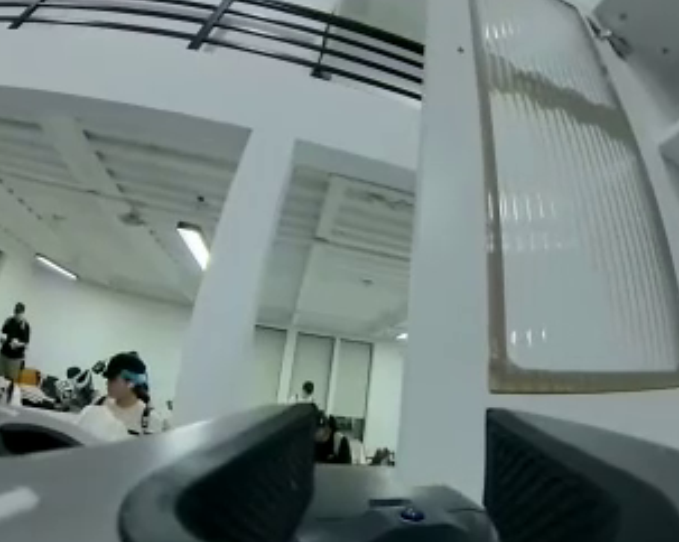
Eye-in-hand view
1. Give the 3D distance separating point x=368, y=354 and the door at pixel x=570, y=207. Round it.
21 feet
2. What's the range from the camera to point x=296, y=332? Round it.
20 feet
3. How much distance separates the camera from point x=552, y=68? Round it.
1 foot
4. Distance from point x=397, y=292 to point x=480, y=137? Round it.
12 feet
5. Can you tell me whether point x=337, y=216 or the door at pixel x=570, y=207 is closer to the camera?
the door at pixel x=570, y=207
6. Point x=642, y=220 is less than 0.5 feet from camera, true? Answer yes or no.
no
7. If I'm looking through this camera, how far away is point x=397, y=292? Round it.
13 feet
